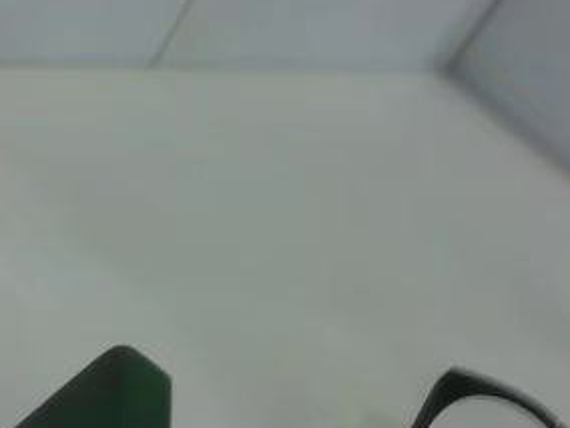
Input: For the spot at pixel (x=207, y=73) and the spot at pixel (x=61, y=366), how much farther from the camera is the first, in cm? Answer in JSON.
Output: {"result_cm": 28.1}
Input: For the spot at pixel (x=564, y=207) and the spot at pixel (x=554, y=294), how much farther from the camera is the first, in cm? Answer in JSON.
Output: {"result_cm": 13.7}
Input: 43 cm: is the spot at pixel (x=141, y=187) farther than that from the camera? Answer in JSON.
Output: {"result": true}
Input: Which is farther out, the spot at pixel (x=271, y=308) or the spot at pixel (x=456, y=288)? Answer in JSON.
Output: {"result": "spot at pixel (x=456, y=288)"}
